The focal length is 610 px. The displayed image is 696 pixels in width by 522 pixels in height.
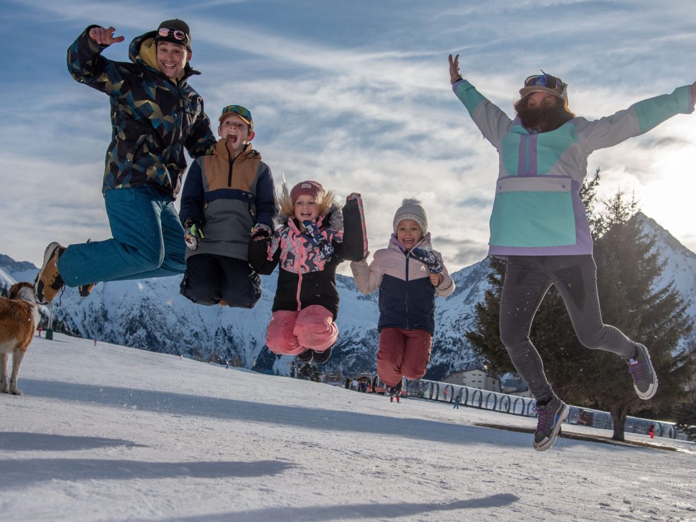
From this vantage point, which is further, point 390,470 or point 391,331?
point 391,331

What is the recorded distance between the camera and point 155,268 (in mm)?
5173

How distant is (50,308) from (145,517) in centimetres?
1139

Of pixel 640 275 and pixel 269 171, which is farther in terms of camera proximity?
pixel 640 275

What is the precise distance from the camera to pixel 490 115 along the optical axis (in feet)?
16.5

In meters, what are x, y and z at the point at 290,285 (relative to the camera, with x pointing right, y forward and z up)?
(-0.53, 5.64, -0.23)

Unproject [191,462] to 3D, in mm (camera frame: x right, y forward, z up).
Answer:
(-967, 3763, -1247)

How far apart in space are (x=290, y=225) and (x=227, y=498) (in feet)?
9.80

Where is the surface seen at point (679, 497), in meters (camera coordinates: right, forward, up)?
(3.06, 5.66, -2.18)

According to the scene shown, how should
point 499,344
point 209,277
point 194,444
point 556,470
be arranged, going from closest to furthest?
1. point 194,444
2. point 209,277
3. point 556,470
4. point 499,344

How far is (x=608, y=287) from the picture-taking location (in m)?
16.5

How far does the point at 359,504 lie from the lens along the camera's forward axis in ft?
10.9

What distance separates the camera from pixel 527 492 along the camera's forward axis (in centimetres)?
467

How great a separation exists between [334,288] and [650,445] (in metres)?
20.0

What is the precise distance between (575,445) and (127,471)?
47.6 feet

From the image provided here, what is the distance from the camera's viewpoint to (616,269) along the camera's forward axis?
16991 mm

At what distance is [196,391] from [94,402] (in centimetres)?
707

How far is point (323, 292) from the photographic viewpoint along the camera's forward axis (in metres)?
5.55

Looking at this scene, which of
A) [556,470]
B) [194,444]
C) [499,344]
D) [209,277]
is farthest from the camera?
[499,344]

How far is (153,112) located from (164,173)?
53 centimetres

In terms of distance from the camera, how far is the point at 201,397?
43.8 ft

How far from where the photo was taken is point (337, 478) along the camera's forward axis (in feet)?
13.0
